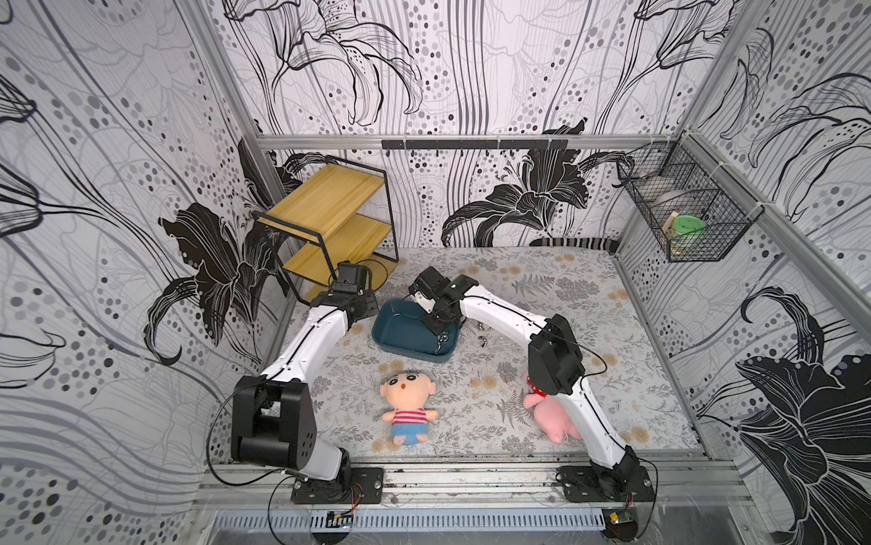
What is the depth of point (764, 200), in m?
0.699
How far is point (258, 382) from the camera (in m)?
0.446
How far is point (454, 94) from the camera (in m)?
0.860
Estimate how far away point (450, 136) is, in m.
0.943
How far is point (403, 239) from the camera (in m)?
1.244
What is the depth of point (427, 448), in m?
0.805
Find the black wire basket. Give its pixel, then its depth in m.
(696, 212), 0.828 m
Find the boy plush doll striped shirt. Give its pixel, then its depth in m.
(408, 392), 0.816 m
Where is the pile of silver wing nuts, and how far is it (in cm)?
(442, 338), 98.7 cm
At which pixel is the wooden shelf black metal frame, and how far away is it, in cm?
(328, 219), 82.7 cm
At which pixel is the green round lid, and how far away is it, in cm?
(682, 224), 81.4 cm
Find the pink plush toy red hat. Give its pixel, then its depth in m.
(551, 414), 0.781 m
